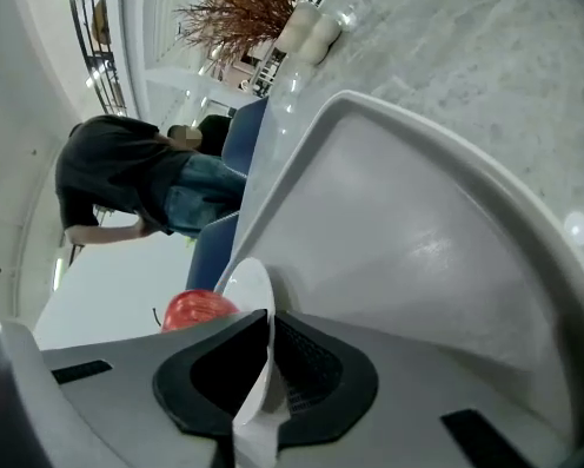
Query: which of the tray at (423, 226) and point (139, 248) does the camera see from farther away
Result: point (139, 248)
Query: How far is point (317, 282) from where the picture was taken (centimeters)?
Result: 12.1 centimeters
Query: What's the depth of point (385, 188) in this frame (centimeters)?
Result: 8.9 centimeters
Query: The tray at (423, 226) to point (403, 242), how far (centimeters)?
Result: 1.1 centimeters
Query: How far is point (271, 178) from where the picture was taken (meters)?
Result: 0.289 meters
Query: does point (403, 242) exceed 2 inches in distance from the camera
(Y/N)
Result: Y
